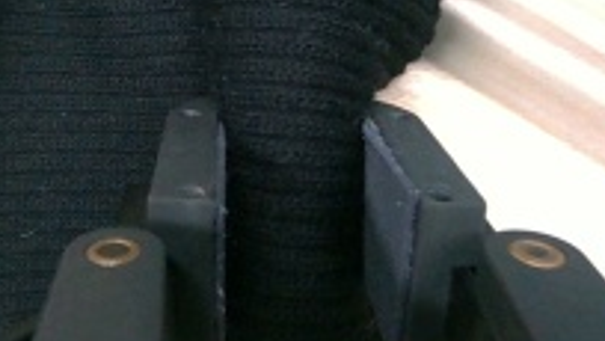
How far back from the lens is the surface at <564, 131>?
120 mm
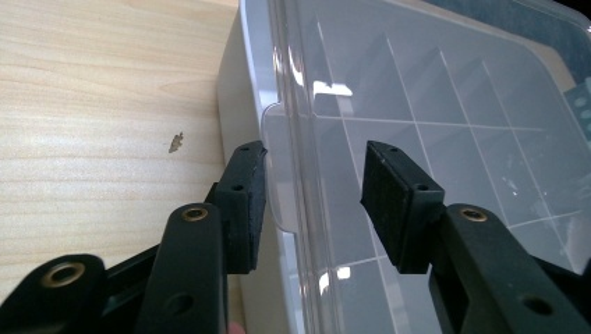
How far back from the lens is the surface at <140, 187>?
171 mm
